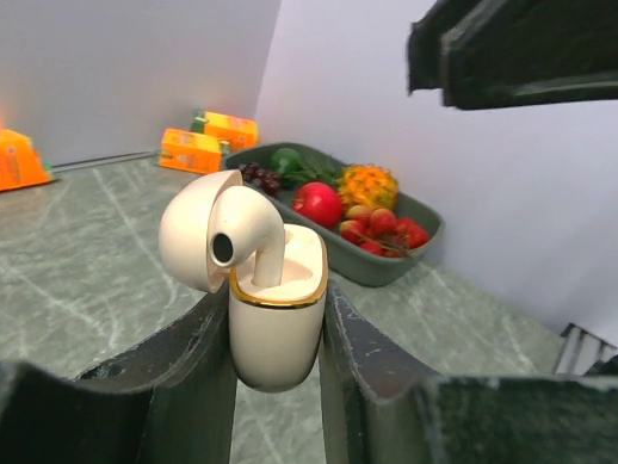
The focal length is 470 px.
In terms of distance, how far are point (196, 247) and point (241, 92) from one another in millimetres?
915

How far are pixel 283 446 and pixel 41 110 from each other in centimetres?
59.2

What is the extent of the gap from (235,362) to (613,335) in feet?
2.547

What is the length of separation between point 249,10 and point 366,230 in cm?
48.2

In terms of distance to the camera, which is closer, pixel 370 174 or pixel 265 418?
pixel 265 418

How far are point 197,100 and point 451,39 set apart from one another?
85.8 centimetres

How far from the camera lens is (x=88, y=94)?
72.5cm

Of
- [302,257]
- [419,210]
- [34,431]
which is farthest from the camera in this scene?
[419,210]

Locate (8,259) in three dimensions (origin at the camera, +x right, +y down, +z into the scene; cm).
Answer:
(-34.3, 3.1, 52.4)

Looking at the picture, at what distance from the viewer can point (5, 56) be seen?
608mm

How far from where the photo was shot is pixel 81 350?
449 millimetres

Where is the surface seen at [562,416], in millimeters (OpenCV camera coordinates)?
(18, 13, 33)

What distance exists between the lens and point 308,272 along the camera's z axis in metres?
0.110

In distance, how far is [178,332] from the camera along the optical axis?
9.7 cm

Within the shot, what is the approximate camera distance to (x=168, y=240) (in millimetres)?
96

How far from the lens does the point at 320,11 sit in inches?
33.54

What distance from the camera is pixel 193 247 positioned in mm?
94

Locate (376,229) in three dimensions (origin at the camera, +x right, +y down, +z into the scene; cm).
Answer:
(9.8, -0.4, 68.4)

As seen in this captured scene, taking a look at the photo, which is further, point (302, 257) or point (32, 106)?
point (32, 106)

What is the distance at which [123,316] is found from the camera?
0.499m

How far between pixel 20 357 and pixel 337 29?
2.340 ft

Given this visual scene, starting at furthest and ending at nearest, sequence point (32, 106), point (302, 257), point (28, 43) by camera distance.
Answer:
point (32, 106) > point (28, 43) > point (302, 257)

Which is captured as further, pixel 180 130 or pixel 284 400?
pixel 180 130
